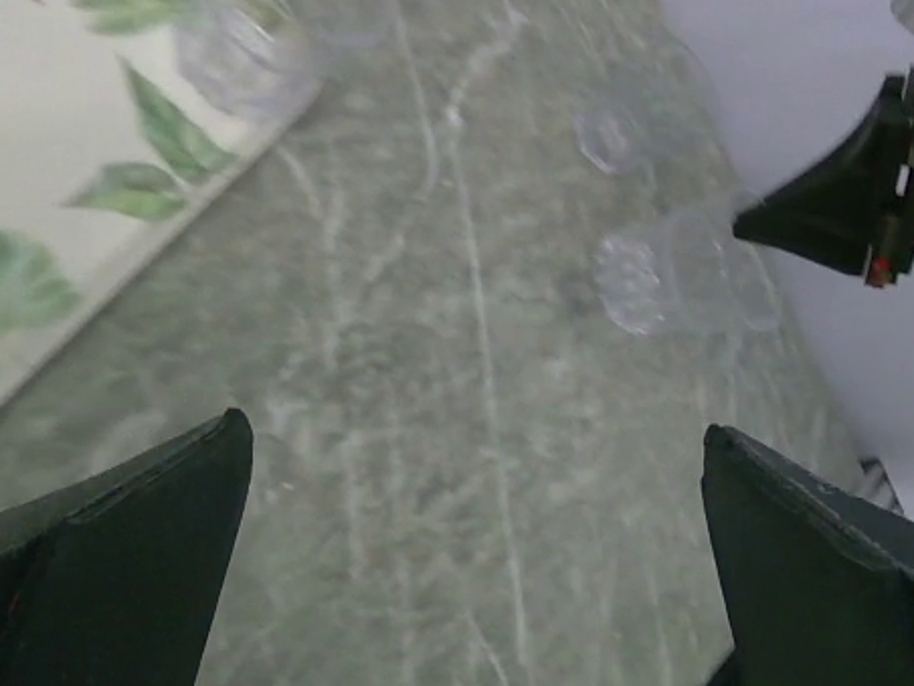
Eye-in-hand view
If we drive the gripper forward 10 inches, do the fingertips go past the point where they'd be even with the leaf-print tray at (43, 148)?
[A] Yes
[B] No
A
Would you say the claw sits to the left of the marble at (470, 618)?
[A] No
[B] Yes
A
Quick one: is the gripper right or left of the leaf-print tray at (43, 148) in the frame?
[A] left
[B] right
B
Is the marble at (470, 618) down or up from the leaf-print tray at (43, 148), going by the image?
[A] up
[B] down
B
